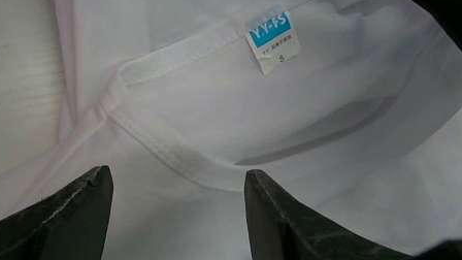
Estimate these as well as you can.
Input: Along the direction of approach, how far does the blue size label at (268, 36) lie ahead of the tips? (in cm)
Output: 9.0 centimetres
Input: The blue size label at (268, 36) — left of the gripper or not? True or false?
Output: False
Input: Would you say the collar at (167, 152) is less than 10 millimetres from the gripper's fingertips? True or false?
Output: False
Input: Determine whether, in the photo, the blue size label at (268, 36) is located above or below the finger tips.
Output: Above
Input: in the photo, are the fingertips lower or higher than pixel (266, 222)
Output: Higher
